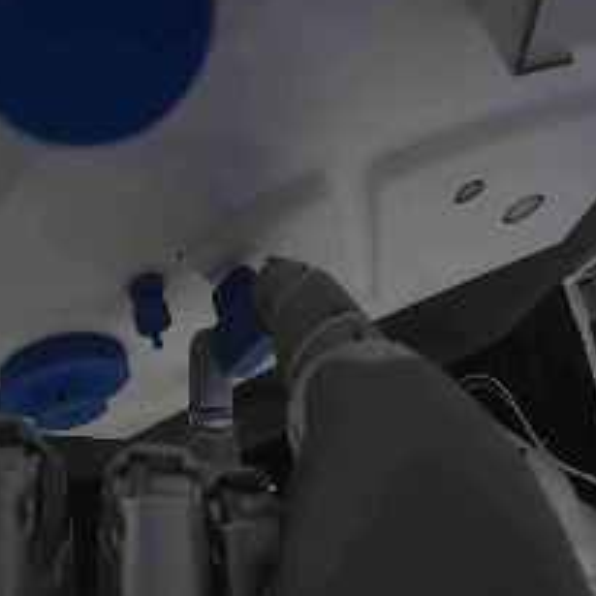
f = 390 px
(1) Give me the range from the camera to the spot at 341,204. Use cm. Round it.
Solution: 15 cm.
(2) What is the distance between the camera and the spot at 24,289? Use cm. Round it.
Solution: 11 cm.
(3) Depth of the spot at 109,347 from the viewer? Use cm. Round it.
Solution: 16 cm.
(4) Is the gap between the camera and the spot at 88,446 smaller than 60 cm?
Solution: Yes.
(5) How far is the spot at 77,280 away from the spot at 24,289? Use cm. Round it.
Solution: 2 cm.
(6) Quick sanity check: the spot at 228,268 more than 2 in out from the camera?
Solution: Yes.
